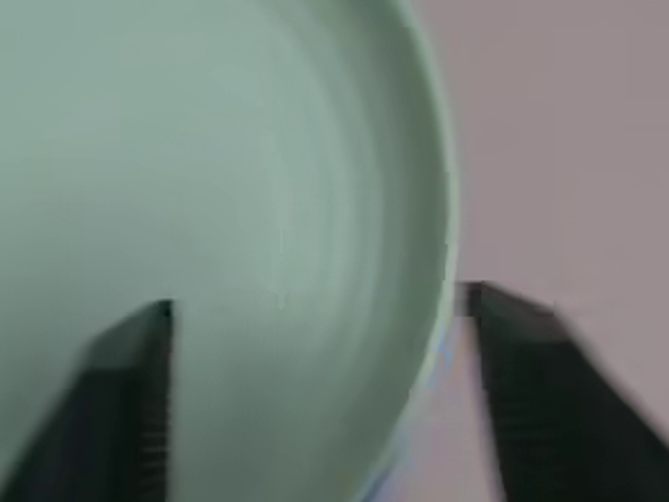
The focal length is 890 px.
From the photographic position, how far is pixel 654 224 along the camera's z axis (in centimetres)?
20.9

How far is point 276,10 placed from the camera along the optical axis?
217 mm

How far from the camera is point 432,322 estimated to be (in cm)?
18.8

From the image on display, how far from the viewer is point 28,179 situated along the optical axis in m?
0.222

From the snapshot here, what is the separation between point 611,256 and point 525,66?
0.053 metres

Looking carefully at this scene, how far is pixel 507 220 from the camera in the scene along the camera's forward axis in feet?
0.698

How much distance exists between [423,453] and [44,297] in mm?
98

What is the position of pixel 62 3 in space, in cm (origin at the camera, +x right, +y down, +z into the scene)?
(-7.1, -6.4, 22.6)

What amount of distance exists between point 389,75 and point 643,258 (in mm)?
70

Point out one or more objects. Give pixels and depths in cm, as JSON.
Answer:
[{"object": "green plate", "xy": [50, 191], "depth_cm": 22.1}]

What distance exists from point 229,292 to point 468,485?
69 mm

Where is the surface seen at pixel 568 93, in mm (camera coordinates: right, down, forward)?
(56, -38, 222)

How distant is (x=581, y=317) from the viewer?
0.203 metres

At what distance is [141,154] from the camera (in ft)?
0.722

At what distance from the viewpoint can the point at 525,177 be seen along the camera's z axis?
8.51 inches
